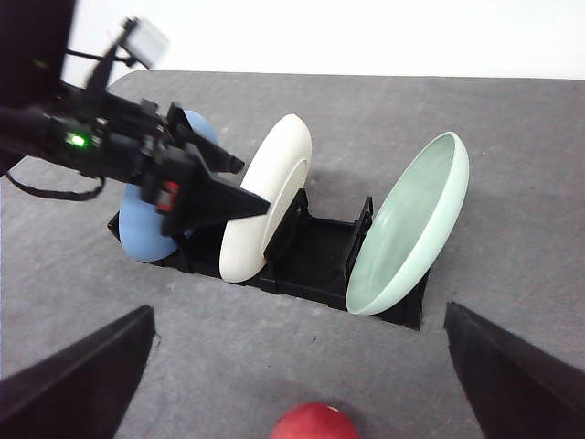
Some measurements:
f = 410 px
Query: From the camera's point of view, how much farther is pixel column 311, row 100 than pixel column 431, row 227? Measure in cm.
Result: ~45.5 cm
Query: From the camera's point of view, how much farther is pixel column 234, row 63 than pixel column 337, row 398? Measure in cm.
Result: ~49.7 cm
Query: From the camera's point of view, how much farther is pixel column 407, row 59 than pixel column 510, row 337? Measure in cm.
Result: ~63.6 cm
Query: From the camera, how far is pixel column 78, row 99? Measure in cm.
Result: ~30.5 cm
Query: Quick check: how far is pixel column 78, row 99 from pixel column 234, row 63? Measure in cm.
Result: ~64.8 cm
